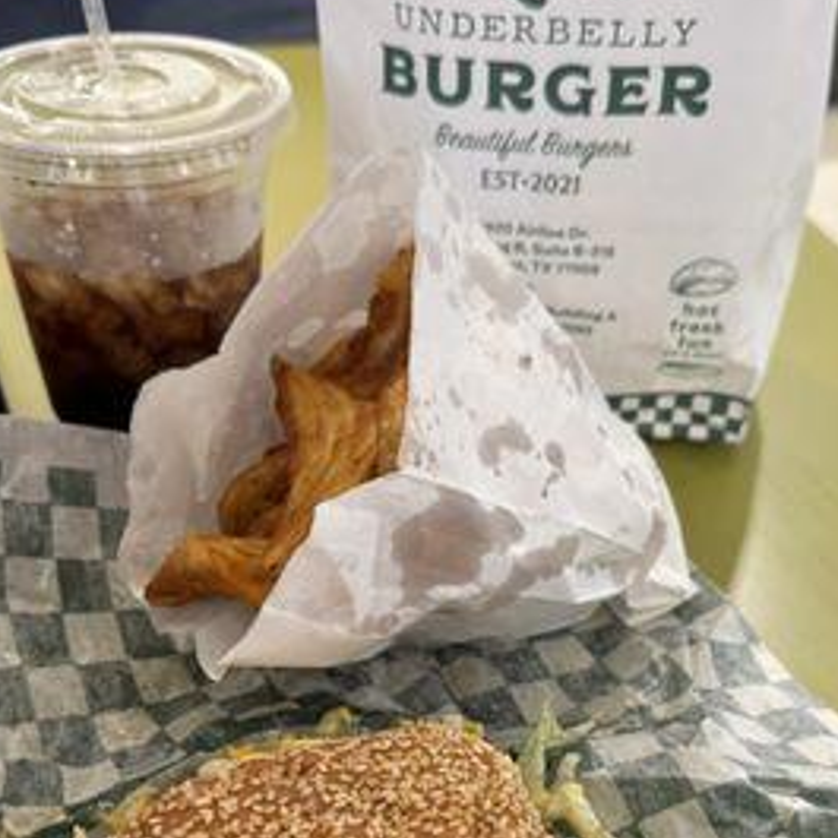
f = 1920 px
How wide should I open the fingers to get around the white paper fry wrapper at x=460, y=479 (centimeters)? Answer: The white paper fry wrapper at x=460, y=479 is roughly 13.8 centimeters across.
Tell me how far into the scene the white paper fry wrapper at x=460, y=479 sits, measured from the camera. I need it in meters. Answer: The depth of the white paper fry wrapper at x=460, y=479 is 0.455 meters.
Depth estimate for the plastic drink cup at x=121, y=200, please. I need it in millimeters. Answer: The range from the camera to the plastic drink cup at x=121, y=200 is 517 millimeters.
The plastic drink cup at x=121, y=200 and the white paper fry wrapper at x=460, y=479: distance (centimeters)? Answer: The direct distance between the plastic drink cup at x=121, y=200 and the white paper fry wrapper at x=460, y=479 works out to 13.5 centimeters.
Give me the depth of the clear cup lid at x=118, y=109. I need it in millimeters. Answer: Along the camera's viewing axis, the clear cup lid at x=118, y=109 is 521 millimeters out.
